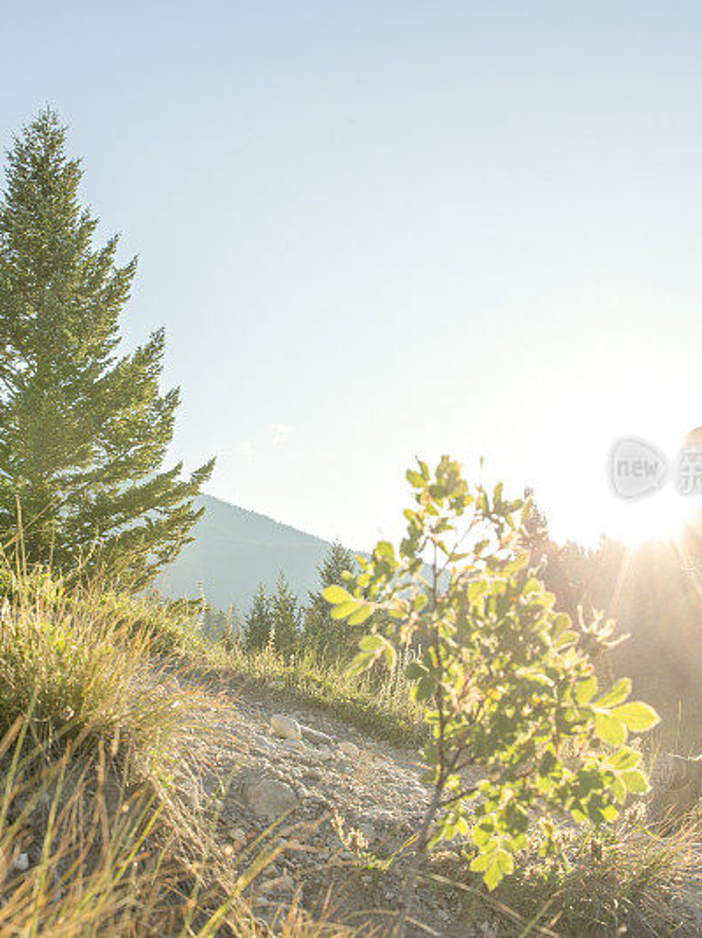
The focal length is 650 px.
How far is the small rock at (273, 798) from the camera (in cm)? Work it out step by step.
Opposite edges: (243, 797), (298, 798)
Actual size ≈ 19.6 cm
Apparent size = √((298 − 243)² + (798 − 797)²) = 55 px
Depth = focal length × actual size ÷ apparent size = 650 × 19.6 ÷ 55 = 231.6 cm
